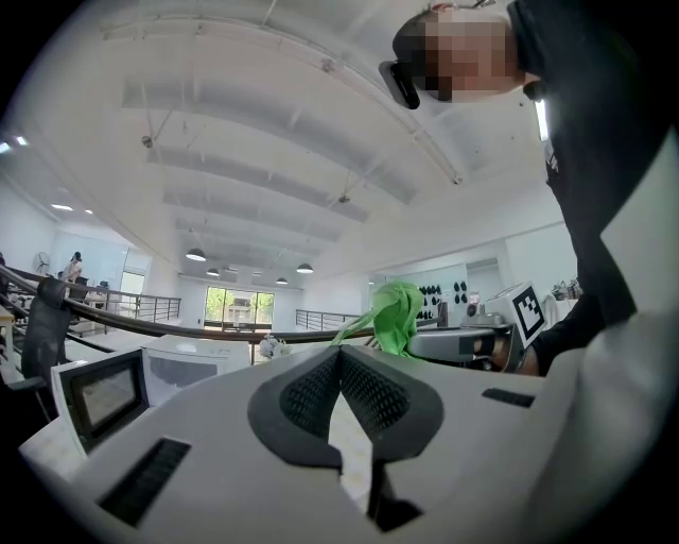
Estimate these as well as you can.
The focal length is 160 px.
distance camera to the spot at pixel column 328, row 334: 4.0 feet.
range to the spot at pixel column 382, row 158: 7.9 feet.
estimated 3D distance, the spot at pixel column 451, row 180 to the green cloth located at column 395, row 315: 11.2 feet.
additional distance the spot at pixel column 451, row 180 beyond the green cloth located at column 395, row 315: 7.2 feet.
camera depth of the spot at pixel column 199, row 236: 13.3 feet.
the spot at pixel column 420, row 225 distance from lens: 10.1 feet.
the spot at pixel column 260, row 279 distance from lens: 20.4 feet.
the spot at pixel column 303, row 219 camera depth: 14.0 feet.
